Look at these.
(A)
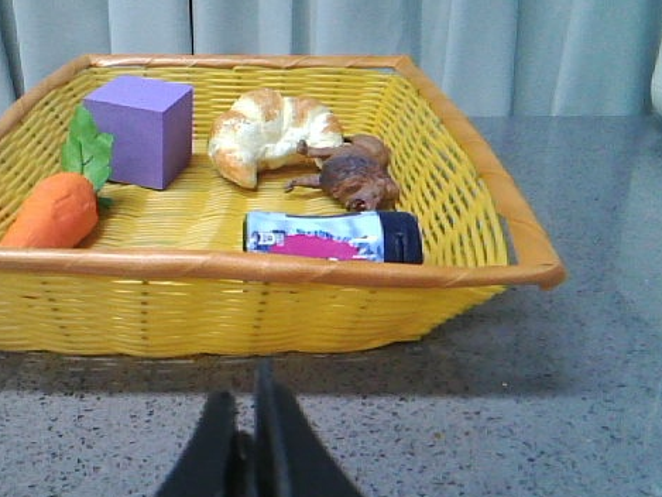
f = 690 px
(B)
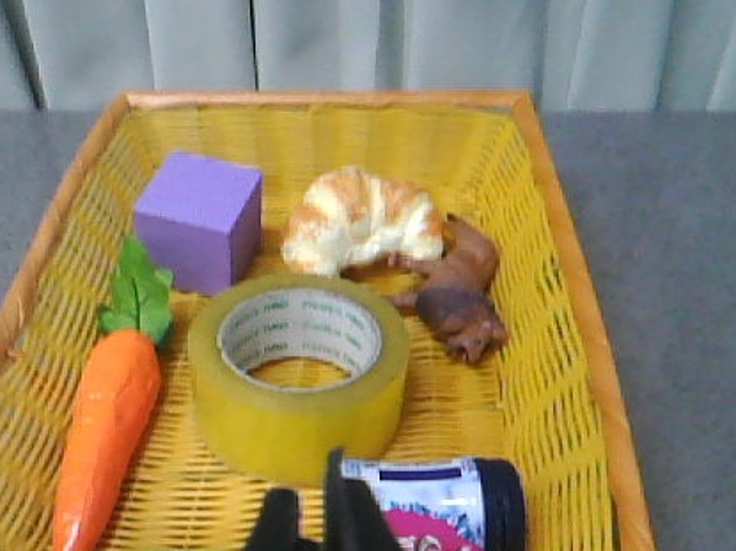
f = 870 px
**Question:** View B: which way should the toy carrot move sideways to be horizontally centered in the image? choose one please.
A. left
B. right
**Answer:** B

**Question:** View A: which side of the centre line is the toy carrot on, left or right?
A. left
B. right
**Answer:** A

